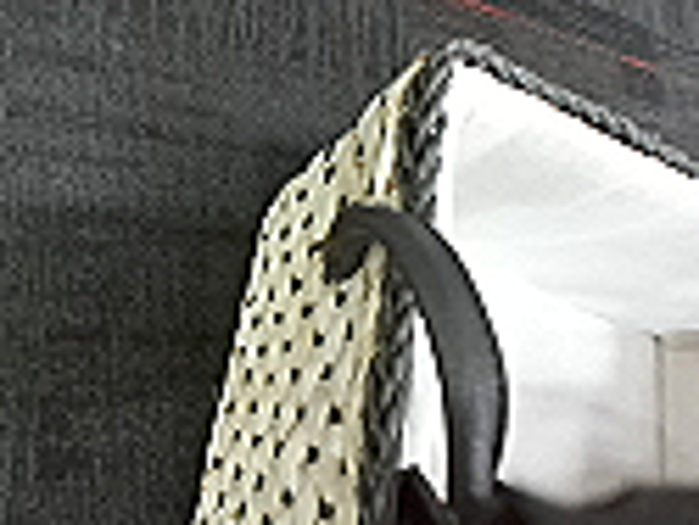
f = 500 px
Question: Depth of the point at (192, 376) from the viewer (centimeters)? Round it. Digits only.
Answer: 28

Question: Tell me: the point at (159, 438) or the point at (360, 53), which is nearer the camera?
Answer: point at (159, 438)

Question: Tell me the distance from the viewpoint to the point at (204, 404). (in centimeters) Round it. Digits only.
Answer: 28

Question: Guess how far the point at (668, 293) is from the lens. (in centimeters) Round it. Digits only.
Answer: 34

Question: In this picture, how far from the camera is the point at (114, 332) (centimeters)? Round it. Digits only.
Answer: 27

